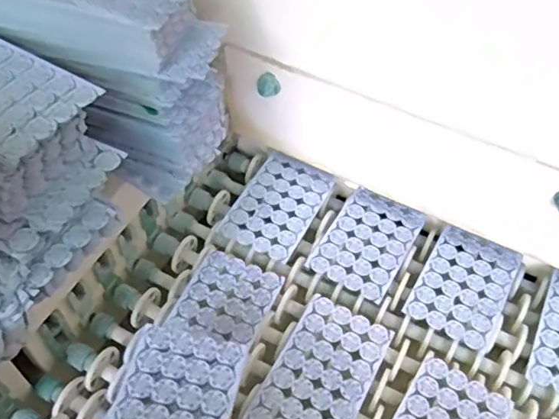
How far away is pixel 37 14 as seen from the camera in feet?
1.446

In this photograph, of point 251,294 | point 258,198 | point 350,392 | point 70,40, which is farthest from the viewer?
point 258,198

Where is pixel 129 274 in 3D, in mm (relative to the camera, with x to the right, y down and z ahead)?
(-154, 67, 590)

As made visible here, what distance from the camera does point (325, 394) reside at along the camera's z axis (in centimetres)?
50.1

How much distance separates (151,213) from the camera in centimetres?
58.1

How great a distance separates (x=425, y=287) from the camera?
1.868ft

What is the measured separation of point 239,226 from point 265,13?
215mm

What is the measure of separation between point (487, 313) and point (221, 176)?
1.070 feet

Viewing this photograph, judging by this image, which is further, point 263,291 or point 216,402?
point 263,291

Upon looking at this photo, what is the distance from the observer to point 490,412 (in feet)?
1.628

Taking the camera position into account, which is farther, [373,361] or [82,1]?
[373,361]

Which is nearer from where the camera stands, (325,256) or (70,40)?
(70,40)

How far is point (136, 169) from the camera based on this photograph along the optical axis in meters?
0.523

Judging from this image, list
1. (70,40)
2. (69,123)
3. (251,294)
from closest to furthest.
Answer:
1. (69,123)
2. (70,40)
3. (251,294)

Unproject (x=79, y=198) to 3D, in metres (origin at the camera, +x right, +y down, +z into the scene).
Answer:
(-0.142, -0.008, 0.408)

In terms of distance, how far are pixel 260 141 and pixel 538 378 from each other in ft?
1.270

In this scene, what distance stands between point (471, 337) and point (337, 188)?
0.741ft

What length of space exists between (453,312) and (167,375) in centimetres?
28.1

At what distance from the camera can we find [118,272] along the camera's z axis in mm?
573

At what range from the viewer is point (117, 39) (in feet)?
1.428

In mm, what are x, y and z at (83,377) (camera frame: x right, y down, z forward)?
(-176, 151, 517)

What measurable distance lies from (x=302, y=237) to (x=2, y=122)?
1.033ft

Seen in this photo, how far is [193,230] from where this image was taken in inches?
24.73
